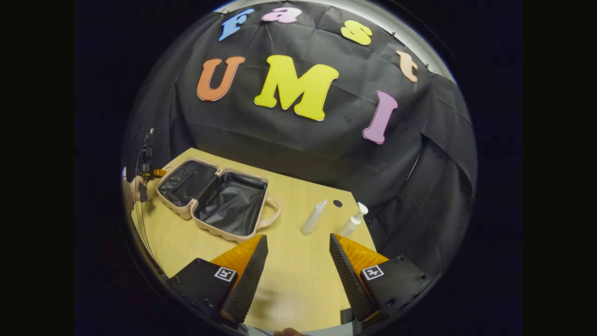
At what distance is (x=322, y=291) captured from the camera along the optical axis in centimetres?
35.3

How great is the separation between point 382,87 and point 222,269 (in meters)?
0.94

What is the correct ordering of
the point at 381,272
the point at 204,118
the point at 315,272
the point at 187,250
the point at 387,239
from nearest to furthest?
the point at 381,272, the point at 187,250, the point at 315,272, the point at 204,118, the point at 387,239

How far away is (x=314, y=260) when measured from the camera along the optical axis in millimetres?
462

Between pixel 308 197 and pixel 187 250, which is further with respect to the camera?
pixel 308 197

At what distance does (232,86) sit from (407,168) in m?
1.22

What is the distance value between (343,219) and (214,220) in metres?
0.57

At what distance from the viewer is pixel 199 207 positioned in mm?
456

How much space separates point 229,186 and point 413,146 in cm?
109.8

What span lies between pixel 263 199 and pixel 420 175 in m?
1.03

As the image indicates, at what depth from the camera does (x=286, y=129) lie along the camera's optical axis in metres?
0.74

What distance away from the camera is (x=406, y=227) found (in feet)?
2.76

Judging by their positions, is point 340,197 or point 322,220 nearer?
point 322,220

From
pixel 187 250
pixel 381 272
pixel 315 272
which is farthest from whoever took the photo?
pixel 315 272

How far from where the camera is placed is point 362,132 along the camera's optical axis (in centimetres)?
71.8

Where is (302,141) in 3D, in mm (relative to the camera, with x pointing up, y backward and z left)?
(240, -772, -37)

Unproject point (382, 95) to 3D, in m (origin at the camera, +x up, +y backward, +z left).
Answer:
(0.514, -0.584, -0.453)

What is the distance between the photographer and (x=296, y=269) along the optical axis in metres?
0.41

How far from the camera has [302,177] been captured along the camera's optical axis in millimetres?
905

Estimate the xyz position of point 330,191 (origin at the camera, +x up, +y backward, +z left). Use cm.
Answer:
(-5.9, -89.9, -20.7)

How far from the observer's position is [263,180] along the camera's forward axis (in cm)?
65.5

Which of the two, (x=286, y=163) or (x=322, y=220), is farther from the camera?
(x=286, y=163)

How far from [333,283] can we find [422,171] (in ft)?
3.21
